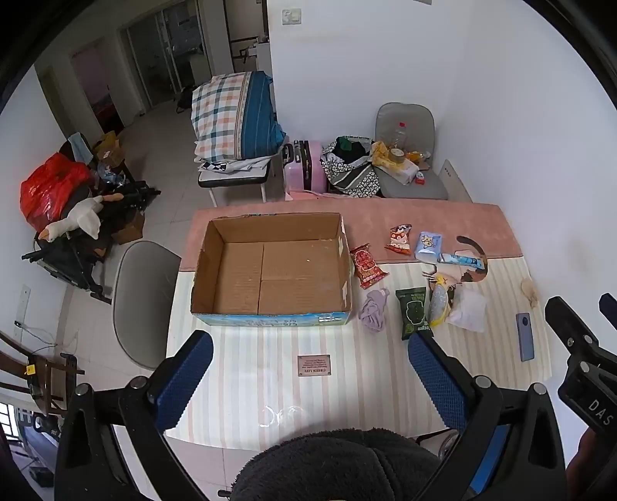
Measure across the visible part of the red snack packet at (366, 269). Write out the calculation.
Physical size ≈ 10.3 cm
Endpoints: (353, 249), (376, 283)
Apparent size = √((376 - 353)² + (283 - 249)²) = 41 px
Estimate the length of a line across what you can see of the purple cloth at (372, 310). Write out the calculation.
Physical size ≈ 9.5 cm
Endpoints: (369, 330), (376, 289)
Apparent size = √((376 - 369)² + (330 - 289)²) = 42 px
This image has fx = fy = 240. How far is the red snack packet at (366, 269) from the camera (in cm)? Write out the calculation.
Depth = focal length · physical size / apparent size = 240 · 10.3 / 41 = 60.3 cm
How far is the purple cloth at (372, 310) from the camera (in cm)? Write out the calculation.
Depth = focal length · physical size / apparent size = 240 · 9.5 / 42 = 54.3 cm
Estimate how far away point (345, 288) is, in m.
0.50
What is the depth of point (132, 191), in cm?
144.1
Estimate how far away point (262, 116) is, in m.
1.08
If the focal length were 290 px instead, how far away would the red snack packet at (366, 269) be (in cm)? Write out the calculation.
Depth = focal length · physical size / apparent size = 290 · 10.3 / 41 = 72.9 cm
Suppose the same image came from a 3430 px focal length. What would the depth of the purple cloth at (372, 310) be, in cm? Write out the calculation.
Depth = focal length · physical size / apparent size = 3430 · 9.5 / 42 = 775.8 cm
